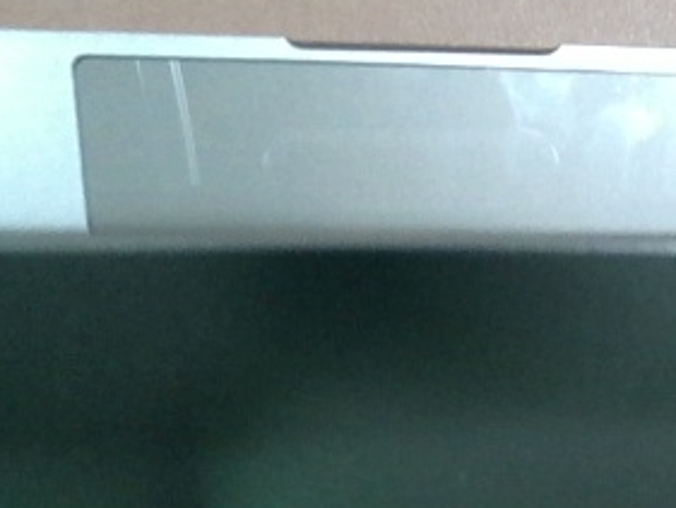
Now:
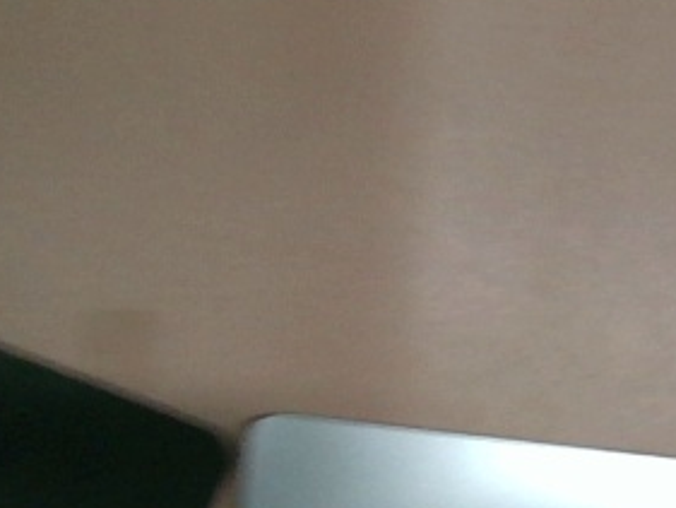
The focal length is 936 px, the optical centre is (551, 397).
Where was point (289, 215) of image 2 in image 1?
out of view
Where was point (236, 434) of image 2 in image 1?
out of view
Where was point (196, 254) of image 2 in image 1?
out of view
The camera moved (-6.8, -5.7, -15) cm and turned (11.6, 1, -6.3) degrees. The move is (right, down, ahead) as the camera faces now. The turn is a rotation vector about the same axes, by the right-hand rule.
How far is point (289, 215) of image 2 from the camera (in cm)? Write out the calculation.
Match in image 1: out of view, so can't triangulate
Depth by eye ≈ 33.2 cm
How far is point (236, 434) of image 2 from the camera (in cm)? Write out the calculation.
Match in image 1: out of view, so can't triangulate
Depth by eye ≈ 33.2 cm
